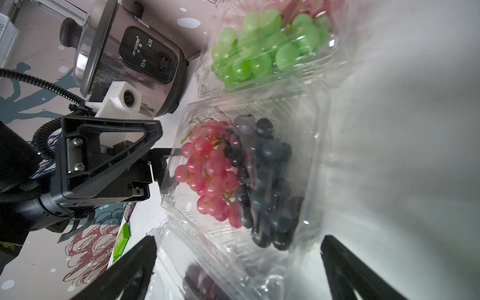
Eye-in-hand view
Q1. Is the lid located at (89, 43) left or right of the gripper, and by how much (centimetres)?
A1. Just about 25.8 cm to the left.

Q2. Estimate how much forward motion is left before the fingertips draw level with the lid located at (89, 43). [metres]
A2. I'd say 0.266 m.

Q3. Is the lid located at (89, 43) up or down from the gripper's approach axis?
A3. Go up.

